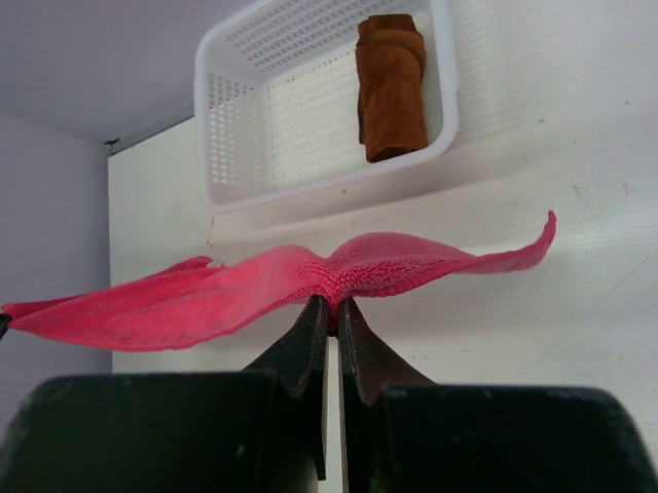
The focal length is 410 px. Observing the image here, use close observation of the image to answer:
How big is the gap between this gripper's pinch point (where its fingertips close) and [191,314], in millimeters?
255

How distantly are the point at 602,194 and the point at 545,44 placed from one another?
0.577ft

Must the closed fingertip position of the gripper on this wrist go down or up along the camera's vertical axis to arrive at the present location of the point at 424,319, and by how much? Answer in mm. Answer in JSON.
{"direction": "down", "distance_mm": 62}

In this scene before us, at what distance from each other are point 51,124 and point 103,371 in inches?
19.53

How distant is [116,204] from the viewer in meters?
0.828

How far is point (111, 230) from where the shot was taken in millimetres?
832

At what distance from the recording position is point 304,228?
0.580 metres

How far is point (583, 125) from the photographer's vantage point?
1.342ft

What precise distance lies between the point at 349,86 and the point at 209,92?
0.196 metres

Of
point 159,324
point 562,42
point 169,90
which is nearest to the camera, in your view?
point 159,324

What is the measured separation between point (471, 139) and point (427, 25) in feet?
0.475

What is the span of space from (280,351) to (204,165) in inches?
19.89

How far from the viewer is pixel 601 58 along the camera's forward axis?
0.404m

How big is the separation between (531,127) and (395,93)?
151mm

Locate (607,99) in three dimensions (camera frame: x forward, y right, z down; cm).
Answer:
(40.0, 27.0, -15.4)

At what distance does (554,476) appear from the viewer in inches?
1.14

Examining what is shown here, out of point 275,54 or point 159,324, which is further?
point 275,54

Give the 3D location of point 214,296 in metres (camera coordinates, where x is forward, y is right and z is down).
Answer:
(0.349, -0.106, 0.037)

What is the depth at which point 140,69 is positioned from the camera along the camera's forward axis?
0.623 metres

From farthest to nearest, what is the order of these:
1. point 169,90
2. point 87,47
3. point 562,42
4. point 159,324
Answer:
1. point 169,90
2. point 87,47
3. point 562,42
4. point 159,324

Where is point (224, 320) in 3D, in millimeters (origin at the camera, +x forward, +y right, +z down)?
(339, -94, 57)

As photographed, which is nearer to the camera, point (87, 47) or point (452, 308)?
point (452, 308)

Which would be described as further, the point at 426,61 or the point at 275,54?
the point at 275,54

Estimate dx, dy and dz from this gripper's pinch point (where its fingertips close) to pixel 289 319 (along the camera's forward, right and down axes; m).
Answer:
(0.433, -0.067, 0.078)

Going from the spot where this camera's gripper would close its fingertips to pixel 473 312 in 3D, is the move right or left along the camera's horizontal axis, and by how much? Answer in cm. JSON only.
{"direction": "right", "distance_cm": 15.4}

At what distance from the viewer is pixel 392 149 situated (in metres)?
0.447

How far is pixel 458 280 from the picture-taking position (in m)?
0.463
